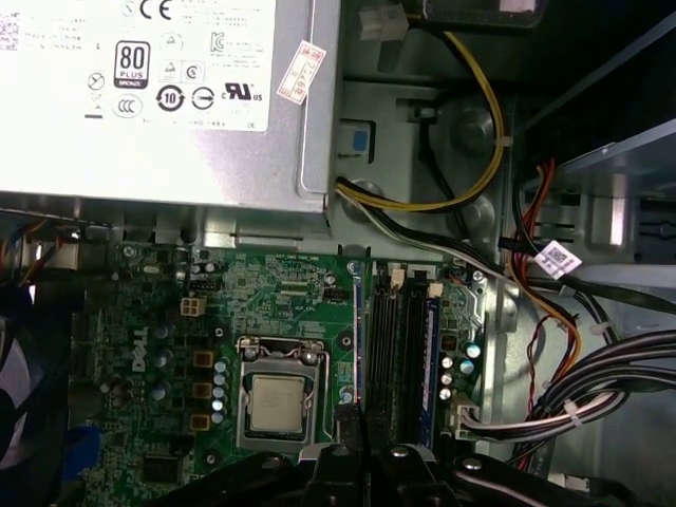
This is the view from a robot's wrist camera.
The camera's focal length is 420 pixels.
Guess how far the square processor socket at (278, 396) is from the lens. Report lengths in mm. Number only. 238
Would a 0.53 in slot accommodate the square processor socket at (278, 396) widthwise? no
